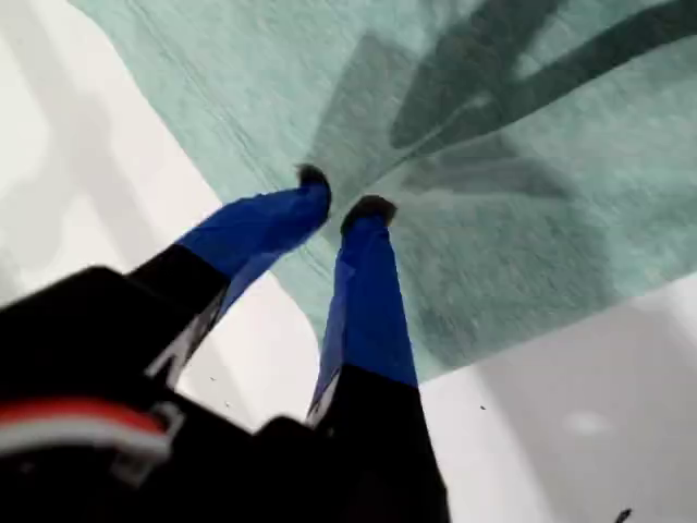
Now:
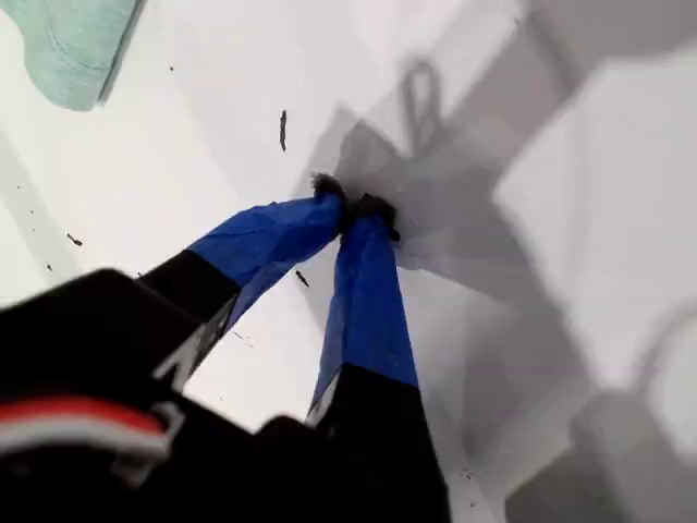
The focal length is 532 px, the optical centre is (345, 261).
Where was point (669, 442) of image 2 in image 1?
out of view
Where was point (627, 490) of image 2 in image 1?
out of view
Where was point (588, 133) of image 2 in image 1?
out of view
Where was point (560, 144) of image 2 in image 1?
out of view
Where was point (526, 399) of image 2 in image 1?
out of view
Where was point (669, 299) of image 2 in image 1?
out of view
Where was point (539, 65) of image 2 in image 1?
out of view
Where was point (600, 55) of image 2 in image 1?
out of view
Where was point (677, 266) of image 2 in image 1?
out of view
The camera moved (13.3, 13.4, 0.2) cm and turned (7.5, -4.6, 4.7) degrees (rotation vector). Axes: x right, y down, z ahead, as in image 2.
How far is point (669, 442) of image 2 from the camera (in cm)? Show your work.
Same point in image 1: out of view, so can't triangulate
Depth by eye ≈ 13.3 cm
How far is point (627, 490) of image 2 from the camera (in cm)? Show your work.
Same point in image 1: out of view, so can't triangulate
Depth by eye ≈ 14.4 cm
